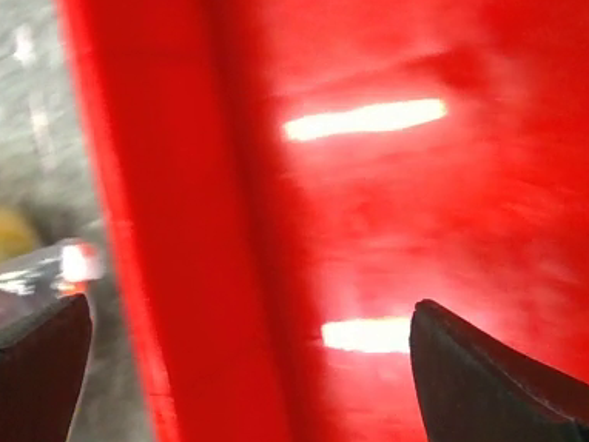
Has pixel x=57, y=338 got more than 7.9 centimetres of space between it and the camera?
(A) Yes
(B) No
A
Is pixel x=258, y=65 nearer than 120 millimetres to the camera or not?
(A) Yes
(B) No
B
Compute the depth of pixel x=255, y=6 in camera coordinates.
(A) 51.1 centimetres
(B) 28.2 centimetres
B
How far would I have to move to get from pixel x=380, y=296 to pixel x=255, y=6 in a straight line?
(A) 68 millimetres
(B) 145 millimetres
B
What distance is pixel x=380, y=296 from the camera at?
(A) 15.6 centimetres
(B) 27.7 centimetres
B
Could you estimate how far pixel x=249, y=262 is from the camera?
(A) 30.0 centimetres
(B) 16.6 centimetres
A
